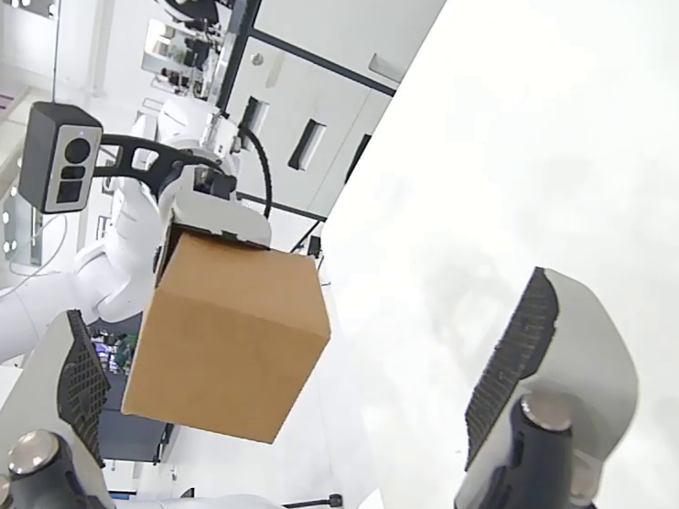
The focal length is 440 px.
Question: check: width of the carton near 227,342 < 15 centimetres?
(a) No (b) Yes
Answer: (b)

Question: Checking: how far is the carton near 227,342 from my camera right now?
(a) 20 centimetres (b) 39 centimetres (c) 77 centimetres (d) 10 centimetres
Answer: (a)

